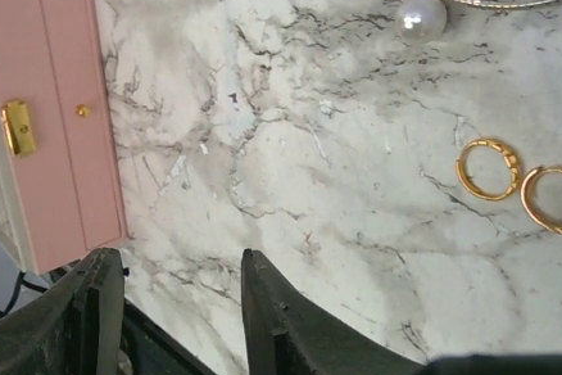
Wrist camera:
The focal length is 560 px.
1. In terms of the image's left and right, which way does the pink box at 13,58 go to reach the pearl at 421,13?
right
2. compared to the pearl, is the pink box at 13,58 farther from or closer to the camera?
farther
